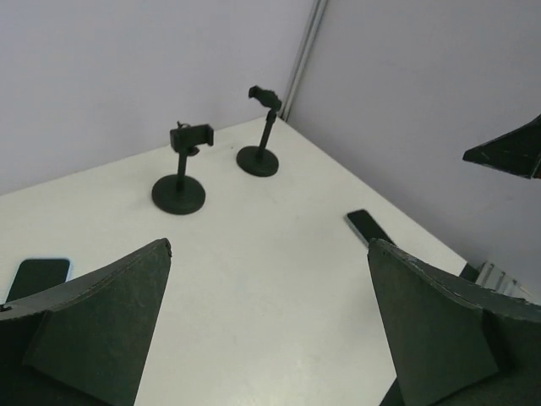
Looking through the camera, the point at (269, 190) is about 32 in away.
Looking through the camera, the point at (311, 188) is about 34 in away.
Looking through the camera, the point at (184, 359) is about 19 in away.
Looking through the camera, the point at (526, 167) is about 15 in away.
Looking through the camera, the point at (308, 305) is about 24 in away.
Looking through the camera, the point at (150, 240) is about 24 in away.
